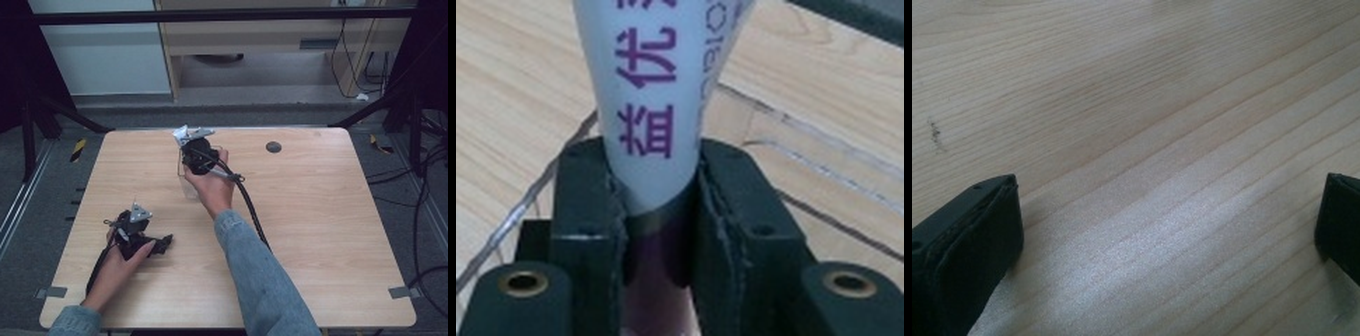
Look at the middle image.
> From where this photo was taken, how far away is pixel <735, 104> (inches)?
Approximately 11.4 inches
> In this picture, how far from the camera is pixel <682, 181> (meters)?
Approximately 0.090 meters
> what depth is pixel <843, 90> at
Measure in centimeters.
Approximately 30.4 centimeters
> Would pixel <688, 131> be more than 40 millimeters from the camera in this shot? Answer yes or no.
Yes
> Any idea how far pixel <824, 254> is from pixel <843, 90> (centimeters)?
Approximately 9.4 centimeters
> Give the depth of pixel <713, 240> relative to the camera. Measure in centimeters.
Approximately 8.6 centimeters
